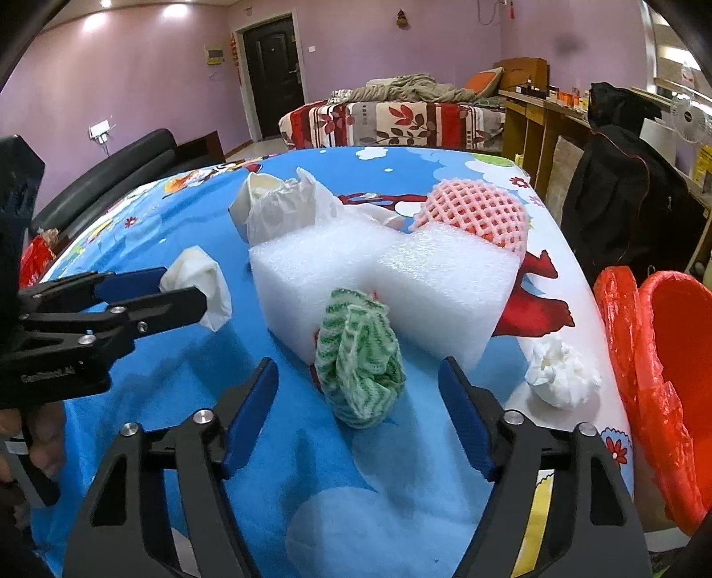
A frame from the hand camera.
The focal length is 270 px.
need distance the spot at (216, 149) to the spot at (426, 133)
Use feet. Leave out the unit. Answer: 6
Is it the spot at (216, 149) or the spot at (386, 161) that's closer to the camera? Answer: spot at (386, 161)
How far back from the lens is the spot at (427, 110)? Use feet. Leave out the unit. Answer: 6
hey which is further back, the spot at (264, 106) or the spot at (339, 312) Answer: spot at (264, 106)
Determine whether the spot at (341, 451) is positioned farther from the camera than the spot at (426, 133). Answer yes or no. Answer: No
